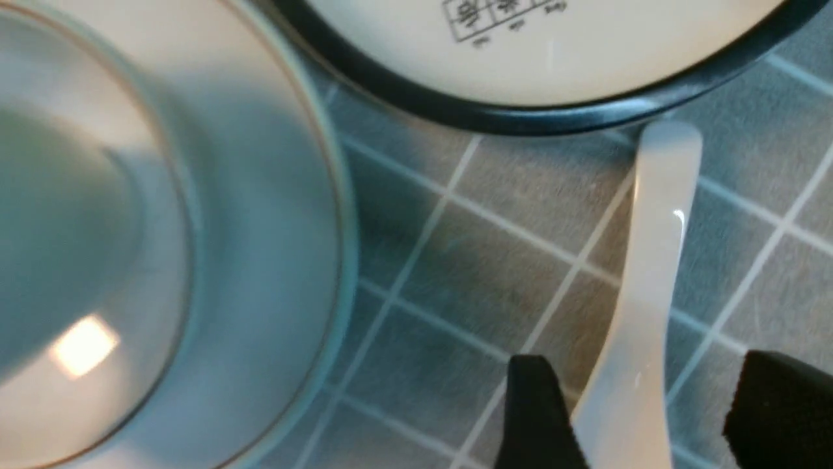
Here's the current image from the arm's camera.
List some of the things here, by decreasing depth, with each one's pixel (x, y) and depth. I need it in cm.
1. white plate: [95, 268], 19.6 cm
2. white spoon: [619, 421], 19.4 cm
3. white plate: [270, 200], 18.4 cm
4. white plate: [516, 53], 17.5 cm
5. white plate with black rim: [511, 67], 17.5 cm

